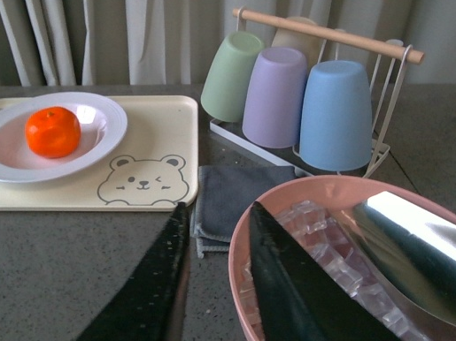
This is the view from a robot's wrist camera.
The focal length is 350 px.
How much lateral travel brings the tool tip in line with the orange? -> 19.3cm left
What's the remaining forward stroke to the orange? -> 33.6cm
